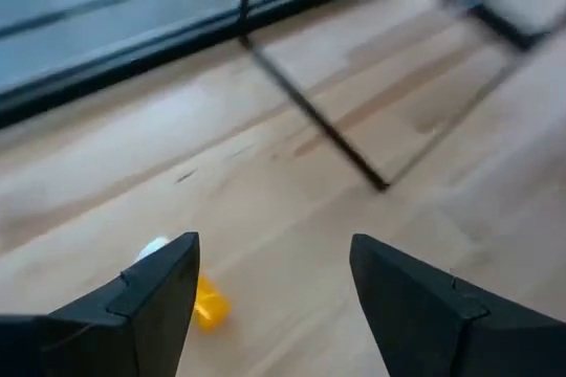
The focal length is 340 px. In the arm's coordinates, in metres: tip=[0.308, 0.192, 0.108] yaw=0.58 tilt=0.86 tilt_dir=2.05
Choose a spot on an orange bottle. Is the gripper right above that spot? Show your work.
Orange bottle: pixel (203, 305)
Going straight down, the gripper lands at: (246, 312)
Gap right in the picture ≈ -0.026 m
Gap up in the picture ≈ 0.002 m
Picture right, in the arm's axes = (cos(yaw), sin(yaw)) = (cos(0.58), sin(0.58)) = (0.836, 0.548)
Picture up, in the arm's axes = (-sin(yaw), cos(yaw)) = (-0.548, 0.836)
Move = gap right × picture right + gap up × picture up = -0.026 × (0.836, 0.548) + 0.002 × (-0.548, 0.836) = (-0.023, -0.013) m
Goal = tip + move = (0.308, 0.192) + (-0.023, -0.013) = (0.285, 0.179) m
Distance to move = √((-0.023)² + (-0.013)²) = 0.026 m
Lined up (within 0.02 m)? 0.026 ≥ 0.02, so no
